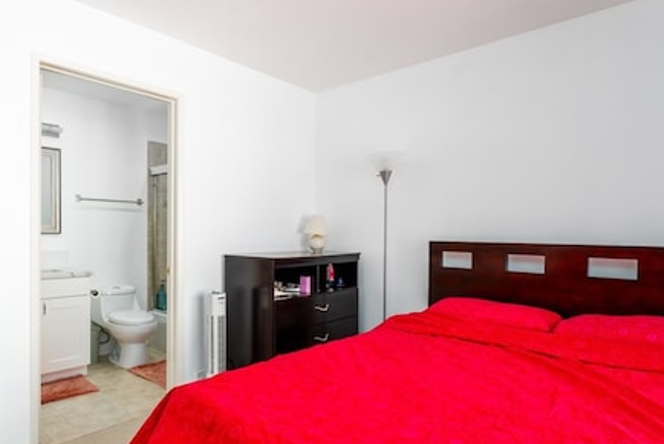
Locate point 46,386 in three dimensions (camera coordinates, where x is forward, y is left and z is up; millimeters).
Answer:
(3098, 2147, -1239)

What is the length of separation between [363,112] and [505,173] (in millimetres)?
1250

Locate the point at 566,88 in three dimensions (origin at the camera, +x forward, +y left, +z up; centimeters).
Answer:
(287, -135, 77)

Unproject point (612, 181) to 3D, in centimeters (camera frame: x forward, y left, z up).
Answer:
(270, -152, 21)

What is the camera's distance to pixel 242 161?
3381 mm

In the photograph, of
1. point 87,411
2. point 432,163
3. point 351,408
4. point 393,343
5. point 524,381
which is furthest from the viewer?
point 432,163

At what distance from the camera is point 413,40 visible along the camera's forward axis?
3.05m

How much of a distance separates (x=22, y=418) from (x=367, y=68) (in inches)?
125

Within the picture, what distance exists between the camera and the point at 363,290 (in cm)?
369

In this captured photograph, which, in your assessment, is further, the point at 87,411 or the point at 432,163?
the point at 432,163

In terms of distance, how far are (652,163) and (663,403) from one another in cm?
148

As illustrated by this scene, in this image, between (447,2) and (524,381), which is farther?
(447,2)

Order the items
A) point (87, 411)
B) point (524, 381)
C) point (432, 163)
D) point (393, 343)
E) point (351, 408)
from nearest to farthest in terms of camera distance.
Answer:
point (351, 408) < point (524, 381) < point (393, 343) < point (87, 411) < point (432, 163)

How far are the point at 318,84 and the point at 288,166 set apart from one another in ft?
2.40

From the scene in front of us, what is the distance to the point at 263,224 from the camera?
3546mm

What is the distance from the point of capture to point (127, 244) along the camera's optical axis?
4.27 m

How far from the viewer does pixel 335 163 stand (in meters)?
3.93

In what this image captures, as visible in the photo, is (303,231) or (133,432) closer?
(133,432)

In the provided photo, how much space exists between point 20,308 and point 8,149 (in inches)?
31.3

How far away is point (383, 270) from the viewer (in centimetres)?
358

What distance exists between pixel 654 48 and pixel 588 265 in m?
1.17

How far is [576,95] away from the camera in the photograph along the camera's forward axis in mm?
2837

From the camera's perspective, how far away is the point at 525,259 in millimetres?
2919
